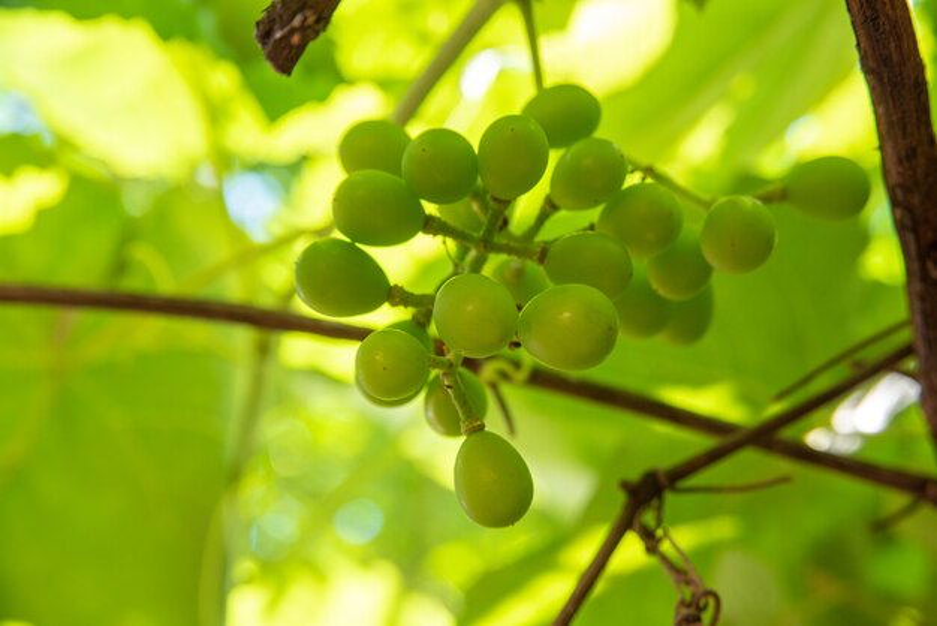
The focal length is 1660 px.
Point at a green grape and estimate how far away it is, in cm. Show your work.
Location: (569, 327)
Endpoints: (518, 330), (617, 324)
Span in pixels = √((617 - 518)² + (330 - 324)²) = 99 px
Physical span ≈ 1.7 cm
Distance from the camera = focal length · physical span / span in pixels = 1660 · 1.7 / 99 = 28.5 cm
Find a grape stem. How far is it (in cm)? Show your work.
Location: (481, 243)
Endpoints: (424, 225), (542, 256)
Span in pixels = √((542 - 424)² + (256 - 225)²) = 122 px
Physical span ≈ 2.4 cm
Distance from the camera = focal length · physical span / span in pixels = 1660 · 2.4 / 122 = 32.7 cm
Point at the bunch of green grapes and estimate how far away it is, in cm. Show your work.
Location: (529, 268)
Endpoints: (313, 309), (865, 178)
Span in pixels = √((865 - 313)² + (309 - 178)²) = 567 px
Physical span ≈ 10.9 cm
Distance from the camera = focal length · physical span / span in pixels = 1660 · 10.9 / 567 = 31.9 cm
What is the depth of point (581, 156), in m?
0.325
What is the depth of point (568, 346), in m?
0.291
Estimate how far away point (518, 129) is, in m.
0.309
